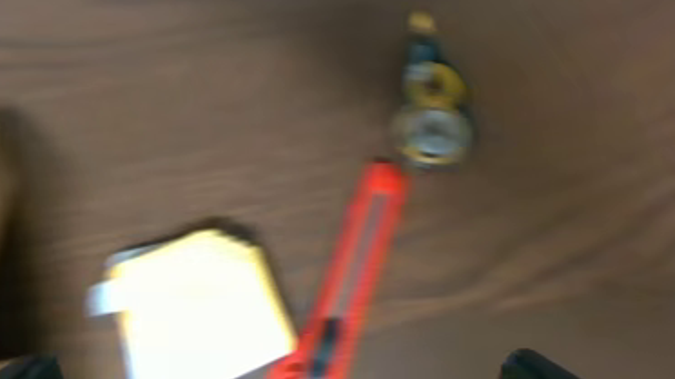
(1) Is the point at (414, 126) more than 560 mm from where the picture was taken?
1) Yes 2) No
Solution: 2
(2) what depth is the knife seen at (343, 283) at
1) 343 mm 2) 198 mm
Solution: 1
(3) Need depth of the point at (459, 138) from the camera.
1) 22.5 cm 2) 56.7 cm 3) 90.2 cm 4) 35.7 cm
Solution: 4
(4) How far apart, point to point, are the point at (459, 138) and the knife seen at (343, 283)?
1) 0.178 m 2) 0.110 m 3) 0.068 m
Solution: 2
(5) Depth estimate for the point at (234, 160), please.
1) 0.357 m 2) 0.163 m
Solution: 1
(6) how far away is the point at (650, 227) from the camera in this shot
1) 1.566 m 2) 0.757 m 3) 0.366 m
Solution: 3
